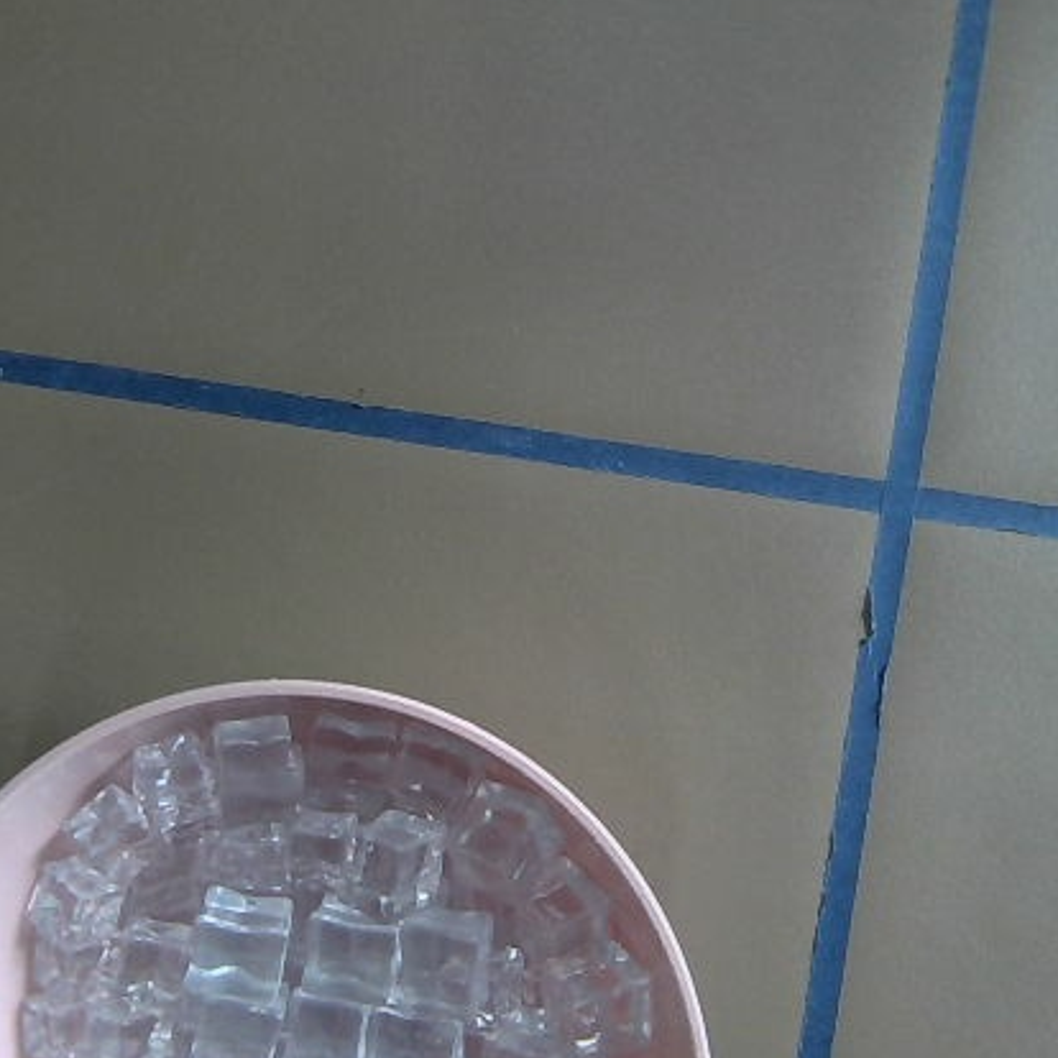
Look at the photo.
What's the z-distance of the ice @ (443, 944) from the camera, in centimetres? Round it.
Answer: Its depth is about 32 cm.
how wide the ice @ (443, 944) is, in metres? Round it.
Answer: Around 0.02 m, I'd say.
